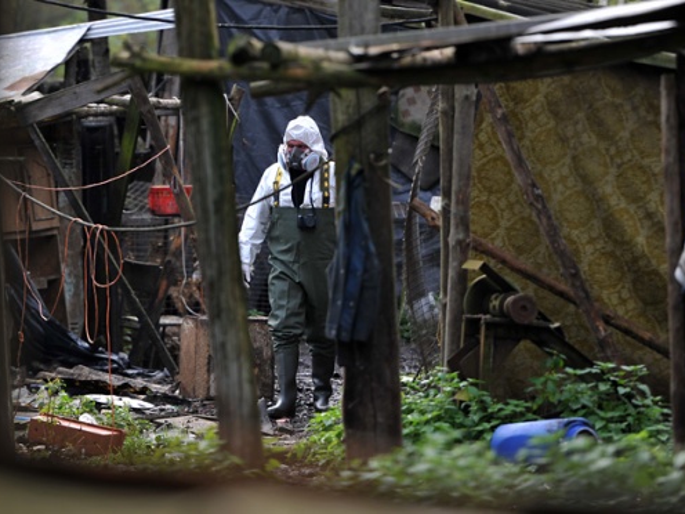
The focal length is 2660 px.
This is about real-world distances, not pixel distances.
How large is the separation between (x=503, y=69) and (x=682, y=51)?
59.8 inches

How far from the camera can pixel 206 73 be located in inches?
406

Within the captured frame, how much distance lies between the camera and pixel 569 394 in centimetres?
1604

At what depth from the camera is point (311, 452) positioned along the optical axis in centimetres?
1484

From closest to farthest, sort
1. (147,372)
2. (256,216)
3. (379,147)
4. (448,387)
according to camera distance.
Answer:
(379,147) → (448,387) → (256,216) → (147,372)

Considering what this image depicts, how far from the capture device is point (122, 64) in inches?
400

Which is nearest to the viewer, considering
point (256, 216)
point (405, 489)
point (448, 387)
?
point (405, 489)

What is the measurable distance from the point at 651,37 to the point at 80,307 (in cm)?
1787

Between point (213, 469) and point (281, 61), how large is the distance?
1.88 meters

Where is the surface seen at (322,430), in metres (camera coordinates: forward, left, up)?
(15.99, 0.12, -1.04)

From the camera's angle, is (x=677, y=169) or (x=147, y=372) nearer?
(x=677, y=169)

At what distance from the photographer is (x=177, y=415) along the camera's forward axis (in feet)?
66.3

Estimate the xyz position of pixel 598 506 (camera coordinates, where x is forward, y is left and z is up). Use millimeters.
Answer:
(10649, -1024, -997)

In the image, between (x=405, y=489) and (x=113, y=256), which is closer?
(x=405, y=489)

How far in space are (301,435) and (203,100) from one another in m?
8.14

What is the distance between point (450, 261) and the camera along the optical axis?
1695 cm

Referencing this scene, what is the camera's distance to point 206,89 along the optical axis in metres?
10.7

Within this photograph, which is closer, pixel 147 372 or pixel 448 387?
pixel 448 387

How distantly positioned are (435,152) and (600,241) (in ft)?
12.8

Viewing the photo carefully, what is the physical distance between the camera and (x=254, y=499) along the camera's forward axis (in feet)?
27.9

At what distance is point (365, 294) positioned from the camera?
11987 millimetres

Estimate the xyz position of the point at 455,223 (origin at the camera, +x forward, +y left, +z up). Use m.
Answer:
(16.67, -0.71, 0.21)

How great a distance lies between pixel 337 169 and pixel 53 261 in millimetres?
15394
